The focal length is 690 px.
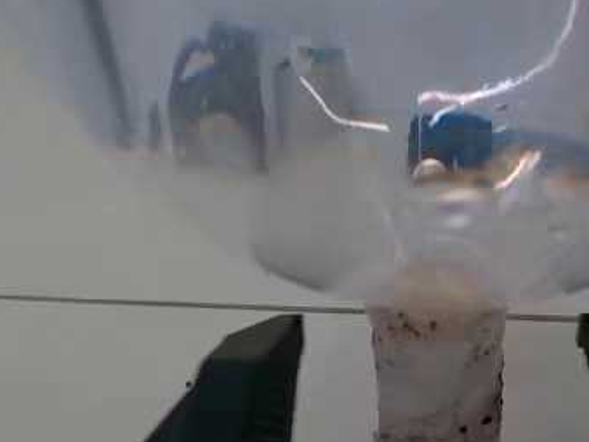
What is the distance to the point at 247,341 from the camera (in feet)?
0.290

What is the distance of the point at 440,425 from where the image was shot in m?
0.087

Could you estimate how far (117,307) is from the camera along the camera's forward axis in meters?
0.194

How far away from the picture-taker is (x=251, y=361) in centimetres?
8.0

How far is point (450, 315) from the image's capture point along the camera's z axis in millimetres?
79

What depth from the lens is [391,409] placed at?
89 millimetres
